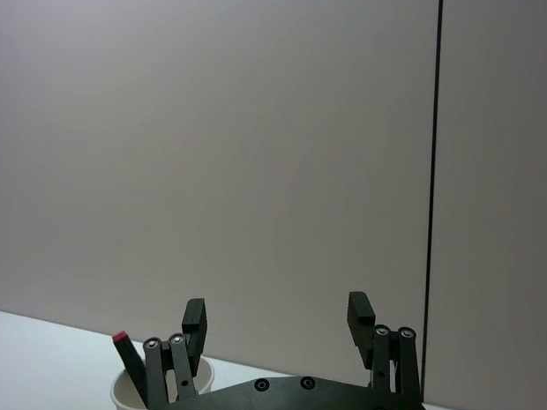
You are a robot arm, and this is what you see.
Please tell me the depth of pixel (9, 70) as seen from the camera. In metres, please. 0.594
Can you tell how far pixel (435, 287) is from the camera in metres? 0.412
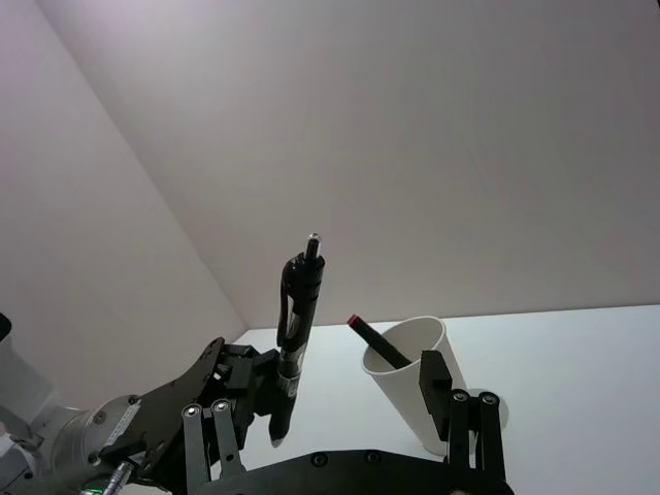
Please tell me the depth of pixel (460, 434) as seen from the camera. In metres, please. 0.142
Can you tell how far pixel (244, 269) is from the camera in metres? 0.916
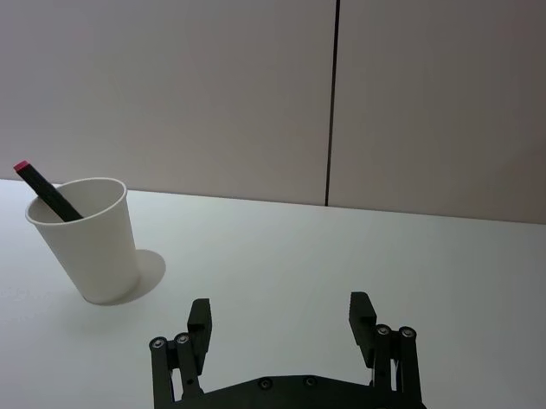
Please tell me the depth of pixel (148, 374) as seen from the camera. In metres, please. 0.295
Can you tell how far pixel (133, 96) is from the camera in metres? 0.477
